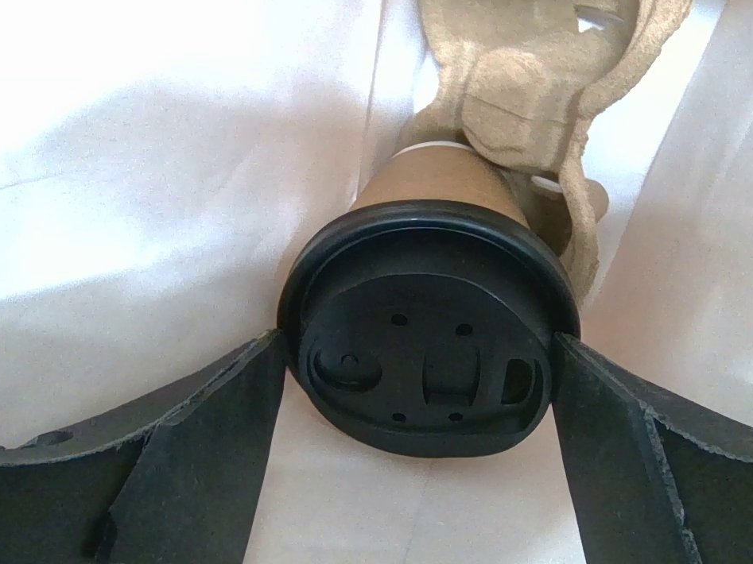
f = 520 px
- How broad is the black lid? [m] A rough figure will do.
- The black lid: about 0.08 metres.
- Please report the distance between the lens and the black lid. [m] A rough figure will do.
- It's 0.13 metres away.
